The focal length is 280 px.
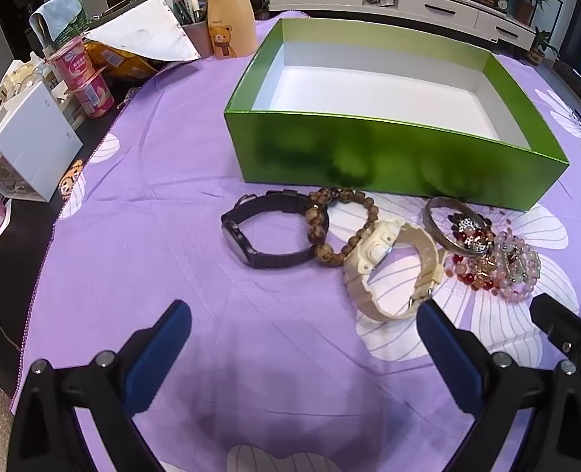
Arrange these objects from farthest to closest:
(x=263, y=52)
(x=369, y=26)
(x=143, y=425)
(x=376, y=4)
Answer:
(x=376, y=4) → (x=369, y=26) → (x=263, y=52) → (x=143, y=425)

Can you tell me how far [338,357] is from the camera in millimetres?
158

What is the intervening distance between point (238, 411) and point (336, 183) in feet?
0.586

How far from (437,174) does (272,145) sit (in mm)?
123

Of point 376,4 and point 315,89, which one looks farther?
point 376,4

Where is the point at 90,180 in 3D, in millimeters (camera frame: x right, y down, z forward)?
(-224, -59, 241)

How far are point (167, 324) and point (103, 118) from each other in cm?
37.5

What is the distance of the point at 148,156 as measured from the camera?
249 mm

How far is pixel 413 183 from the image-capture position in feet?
0.635

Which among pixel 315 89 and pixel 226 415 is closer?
pixel 226 415

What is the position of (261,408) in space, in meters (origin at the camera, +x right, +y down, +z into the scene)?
(-0.019, 0.107, 0.145)

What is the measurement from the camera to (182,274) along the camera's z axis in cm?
18.9

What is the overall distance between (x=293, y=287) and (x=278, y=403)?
0.255 ft

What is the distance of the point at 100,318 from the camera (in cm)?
17.4

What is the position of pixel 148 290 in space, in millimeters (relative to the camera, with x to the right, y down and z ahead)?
(-107, 42, 184)

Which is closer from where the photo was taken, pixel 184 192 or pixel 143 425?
pixel 143 425

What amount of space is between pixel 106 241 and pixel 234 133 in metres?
0.151

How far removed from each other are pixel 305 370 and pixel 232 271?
0.083m

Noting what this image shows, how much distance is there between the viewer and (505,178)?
0.538ft

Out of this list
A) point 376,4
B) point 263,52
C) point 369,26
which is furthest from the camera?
point 376,4

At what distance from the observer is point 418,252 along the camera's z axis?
184 millimetres

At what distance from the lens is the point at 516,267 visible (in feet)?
0.524

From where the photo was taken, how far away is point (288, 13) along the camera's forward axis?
1.310ft
